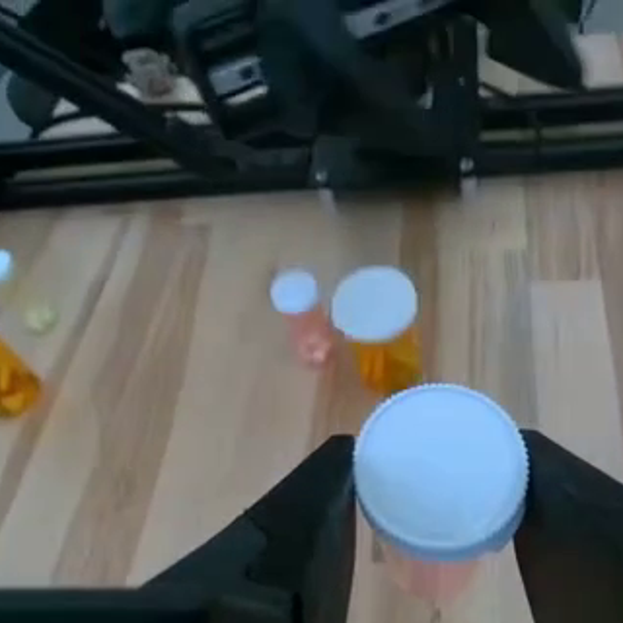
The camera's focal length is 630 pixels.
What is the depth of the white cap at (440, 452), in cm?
9.4
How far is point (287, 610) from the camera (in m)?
0.062
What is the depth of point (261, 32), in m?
0.229
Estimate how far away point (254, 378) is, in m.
0.398
